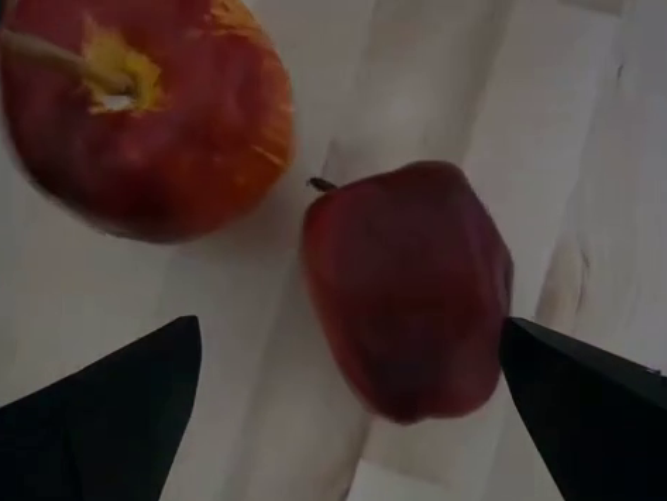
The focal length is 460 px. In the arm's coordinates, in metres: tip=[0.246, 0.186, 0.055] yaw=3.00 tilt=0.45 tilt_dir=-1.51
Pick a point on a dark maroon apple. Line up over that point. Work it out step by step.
Dark maroon apple: at (406, 288)
Spot straight below the gripper: (356, 333)
Error right in the image: about 0.013 m
Error up in the image: about 0.011 m
Image right, in the arm's axes = (cos(yaw), sin(yaw)) = (cos(3.00), sin(3.00)) = (-0.990, 0.141)
Image up, in the arm's axes = (-sin(yaw), cos(yaw)) = (-0.141, -0.990)
Move = error right * image right + error up * image up = 0.013 * (-0.990, 0.141) + 0.011 * (-0.141, -0.990) = (-0.014, -0.009) m
Goal = tip + move = (0.246, 0.186) + (-0.014, -0.009) = (0.232, 0.177) m
Distance to move = sqrt((-0.014)^2 + (-0.009)^2) = 0.017 m
Lined up to begin with (within 0.02 m)? 0.017 < 0.02, so yes
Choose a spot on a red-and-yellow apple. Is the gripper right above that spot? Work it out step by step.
Red-and-yellow apple: at (140, 120)
Spot straight below the gripper: (356, 333)
Error right in the image: about -0.046 m
Error up in the image: about 0.047 m
Image right, in the arm's axes = (cos(yaw), sin(yaw)) = (cos(3.00), sin(3.00)) = (-0.990, 0.141)
Image up, in the arm's axes = (-sin(yaw), cos(yaw)) = (-0.141, -0.990)
Move = error right * image right + error up * image up = -0.046 * (-0.990, 0.141) + 0.047 * (-0.141, -0.990) = (0.039, -0.053) m
Goal = tip + move = (0.246, 0.186) + (0.039, -0.053) = (0.285, 0.133) m
Distance to move = sqrt(0.039^2 + (-0.053)^2) = 0.066 m
Lined up (within 0.02 m)? 0.066 >= 0.02, so no
